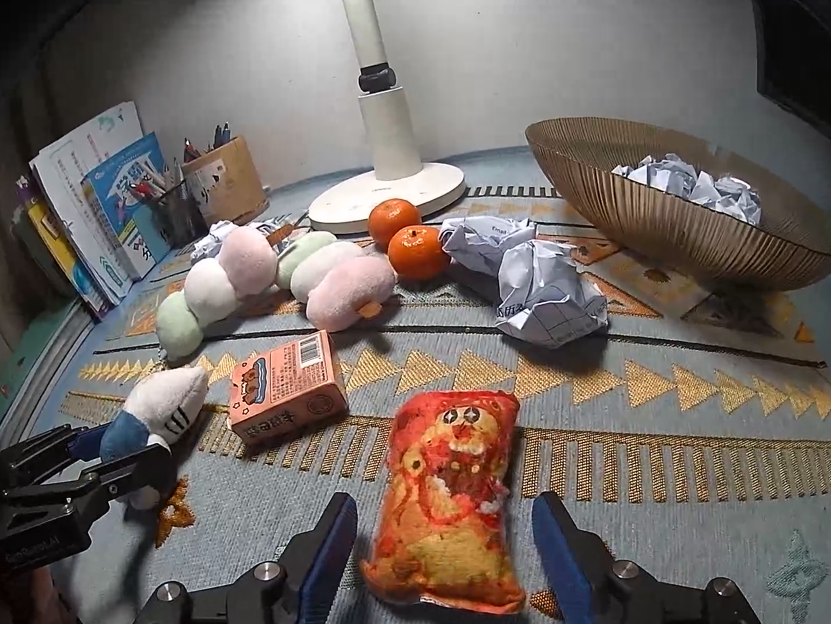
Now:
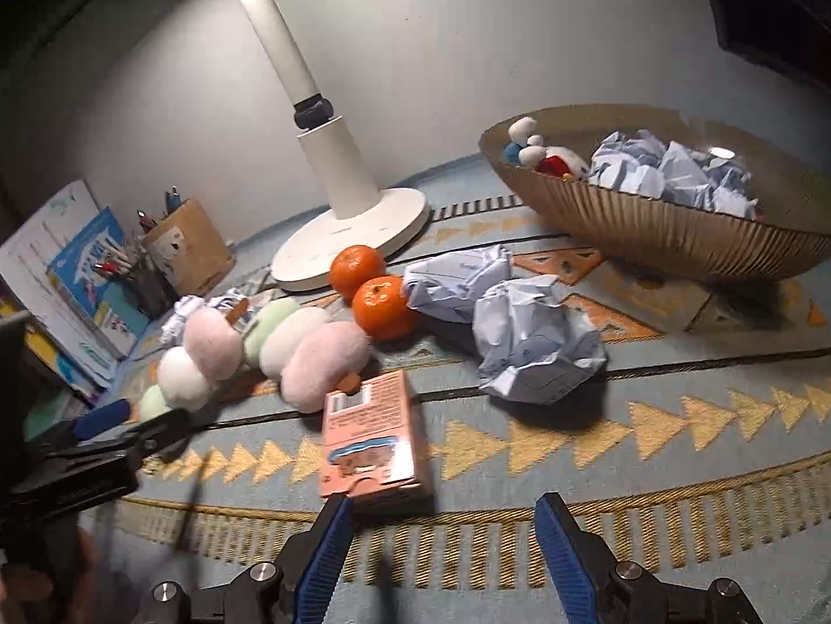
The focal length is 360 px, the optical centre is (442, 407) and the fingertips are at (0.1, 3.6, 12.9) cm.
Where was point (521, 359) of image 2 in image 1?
[537, 303]
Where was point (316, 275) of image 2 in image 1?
[354, 220]
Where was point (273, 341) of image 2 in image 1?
[306, 266]
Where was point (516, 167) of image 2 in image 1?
[555, 153]
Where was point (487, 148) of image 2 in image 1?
[531, 136]
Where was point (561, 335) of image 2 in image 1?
[574, 292]
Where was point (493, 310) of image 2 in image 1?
[519, 259]
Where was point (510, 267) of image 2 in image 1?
[536, 235]
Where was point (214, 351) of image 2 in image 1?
[251, 264]
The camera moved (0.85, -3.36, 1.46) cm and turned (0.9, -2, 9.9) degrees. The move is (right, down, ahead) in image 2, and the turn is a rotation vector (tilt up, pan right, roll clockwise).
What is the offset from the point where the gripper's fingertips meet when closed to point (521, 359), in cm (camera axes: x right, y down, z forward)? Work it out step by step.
In image 1: (537, 303)
Lens distortion: too large to triangulate
Depth ≈ 14.3 cm
Right of the camera = (x − centre x) × depth ÷ focal length = (521 − 442) × 14.3 ÷ 360 = 3.1 cm
Down from the camera = (y − centre y) × depth ÷ focal length = (359 − 407) × 14.3 ÷ 360 = -1.9 cm
From the fingertips = (right, down, depth) − fingertips = (3.1, -1.9, 14.3) − (0.1, 3.6, 12.9) = (3.0, -5.5, 1.4) cm
Between the fingers? no
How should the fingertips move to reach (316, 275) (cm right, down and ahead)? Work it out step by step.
In image 1: (354, 220)
Lens distortion: too large to triangulate
Depth ≈ 25.0 cm
Right of the camera ≈ -9.6 cm
Down from the camera ≈ -10.1 cm
From the fingertips = (right, down, depth) − fingertips = (-9.6, -10.1, 25.0) − (0.1, 3.6, 12.9) = (-9.7, -13.7, 12.1) cm
Between the fingers? no
